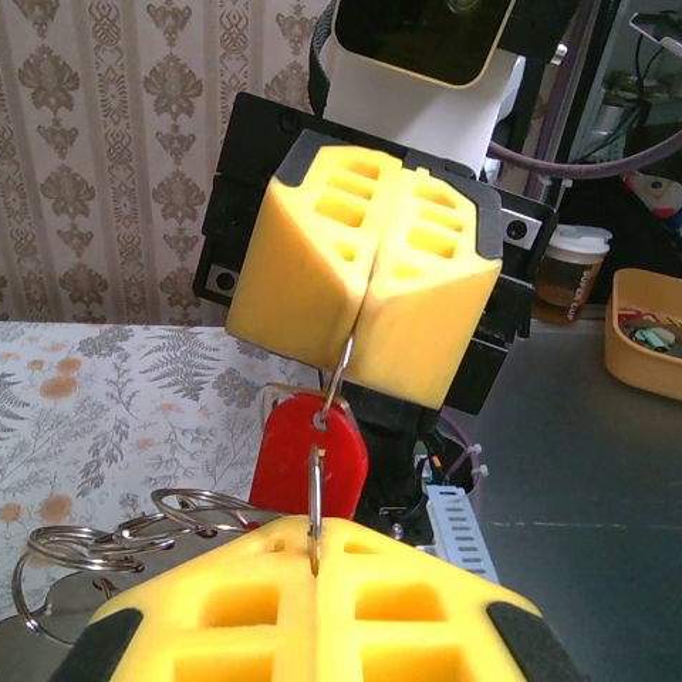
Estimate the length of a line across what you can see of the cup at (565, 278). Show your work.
Real size ≈ 14.2 cm
Opposite edges: (547, 321), (587, 228)
Size in pixels = √((587 - 547)² + (321 - 228)²) = 101 px
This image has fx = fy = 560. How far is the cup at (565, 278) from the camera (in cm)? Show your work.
Distance = focal length × real size / size in pixels = 560 × 14.2 / 101 = 78.7 cm
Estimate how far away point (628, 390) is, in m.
0.71
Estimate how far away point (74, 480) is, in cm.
53.0
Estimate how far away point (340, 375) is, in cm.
9.4
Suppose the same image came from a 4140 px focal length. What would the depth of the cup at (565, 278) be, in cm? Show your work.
Distance = focal length × real size / size in pixels = 4140 × 14.2 / 101 = 582.1 cm
